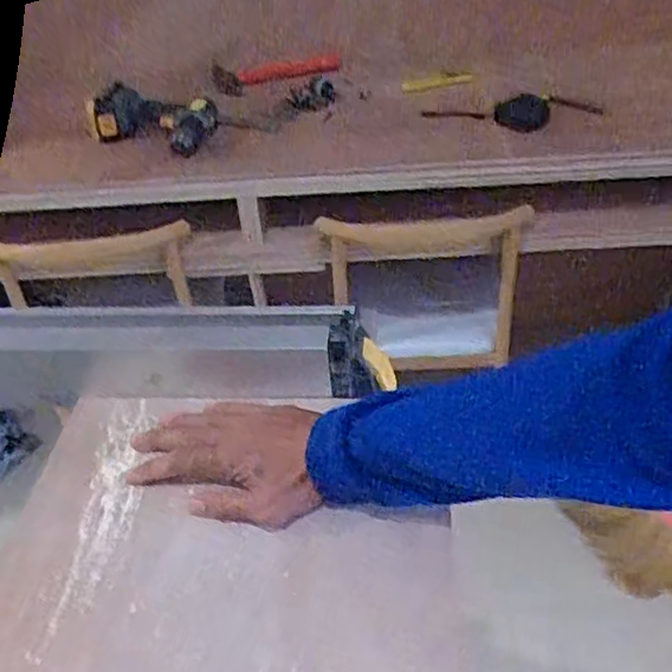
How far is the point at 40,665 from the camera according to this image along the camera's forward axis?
47.7cm

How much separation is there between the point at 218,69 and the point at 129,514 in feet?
3.237

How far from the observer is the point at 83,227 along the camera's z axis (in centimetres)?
123.5

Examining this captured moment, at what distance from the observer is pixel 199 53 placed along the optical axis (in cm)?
130.9

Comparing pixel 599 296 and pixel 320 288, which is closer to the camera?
pixel 320 288

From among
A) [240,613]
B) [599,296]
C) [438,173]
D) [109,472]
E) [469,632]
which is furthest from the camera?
[599,296]

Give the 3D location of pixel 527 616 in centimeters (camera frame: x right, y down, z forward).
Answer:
(36.3, 53.3, 135.4)

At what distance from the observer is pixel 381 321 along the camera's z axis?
1.448 m

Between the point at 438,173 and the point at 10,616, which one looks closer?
the point at 10,616

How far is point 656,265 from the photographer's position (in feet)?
4.599

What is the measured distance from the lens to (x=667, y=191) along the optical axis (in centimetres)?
128.2

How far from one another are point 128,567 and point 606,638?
1133 millimetres

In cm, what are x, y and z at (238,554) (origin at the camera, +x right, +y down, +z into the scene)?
(-7.4, 16.5, 53.8)

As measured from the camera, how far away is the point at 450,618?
133.0 cm

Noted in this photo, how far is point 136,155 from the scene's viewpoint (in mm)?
1229

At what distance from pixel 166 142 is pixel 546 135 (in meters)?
0.644

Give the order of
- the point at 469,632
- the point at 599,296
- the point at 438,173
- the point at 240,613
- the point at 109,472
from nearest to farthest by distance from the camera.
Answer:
1. the point at 240,613
2. the point at 109,472
3. the point at 438,173
4. the point at 469,632
5. the point at 599,296

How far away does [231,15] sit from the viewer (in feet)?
4.078

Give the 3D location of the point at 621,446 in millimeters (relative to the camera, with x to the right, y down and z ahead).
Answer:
(157, 61, 393)

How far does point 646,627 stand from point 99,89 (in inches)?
54.97

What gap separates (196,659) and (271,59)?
3.533ft

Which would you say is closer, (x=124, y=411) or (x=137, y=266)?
(x=124, y=411)

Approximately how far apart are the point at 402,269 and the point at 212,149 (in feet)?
1.310
